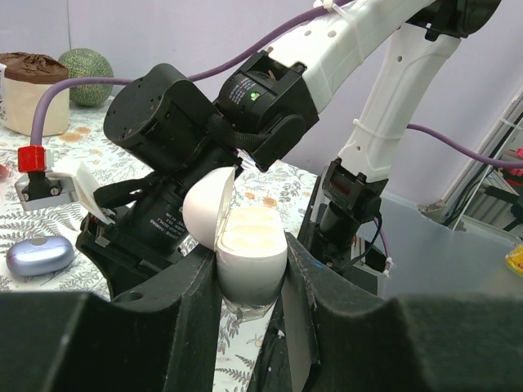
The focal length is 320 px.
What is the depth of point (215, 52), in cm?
74.3
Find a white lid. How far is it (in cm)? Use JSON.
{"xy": [207, 200], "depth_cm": 10.8}
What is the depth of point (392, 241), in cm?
61.4
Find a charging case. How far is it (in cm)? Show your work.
Location: (246, 236)
Edges: (207, 174), (275, 298)
Span in the image = √((275 − 207)² + (298 − 174)²) = 141 px
Actual span ≈ 5.1 cm
Distance from the camera = focal length × actual span / span in the image = 320 × 5.1 / 141 = 11.6 cm
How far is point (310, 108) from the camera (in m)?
0.279
